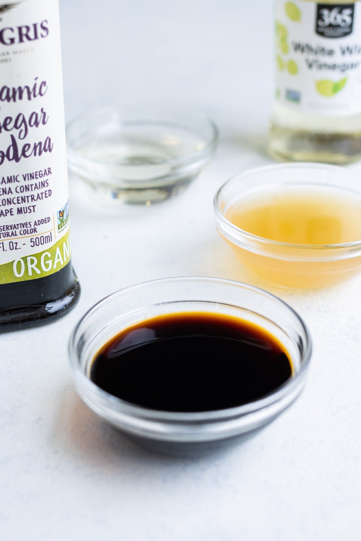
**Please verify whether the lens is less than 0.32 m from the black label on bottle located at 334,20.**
no

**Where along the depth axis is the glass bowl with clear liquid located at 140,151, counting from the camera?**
It's about 0.568 m away.

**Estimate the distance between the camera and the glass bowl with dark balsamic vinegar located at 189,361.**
Approximately 0.373 m.

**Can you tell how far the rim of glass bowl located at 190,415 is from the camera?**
Its depth is about 0.328 m.

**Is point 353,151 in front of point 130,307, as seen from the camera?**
no

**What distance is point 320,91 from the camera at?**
Roughly 0.528 m.

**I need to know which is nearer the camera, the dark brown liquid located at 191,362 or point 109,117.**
Looks like the dark brown liquid located at 191,362.

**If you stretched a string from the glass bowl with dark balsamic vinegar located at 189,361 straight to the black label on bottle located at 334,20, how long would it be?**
It comes to 0.221 m.

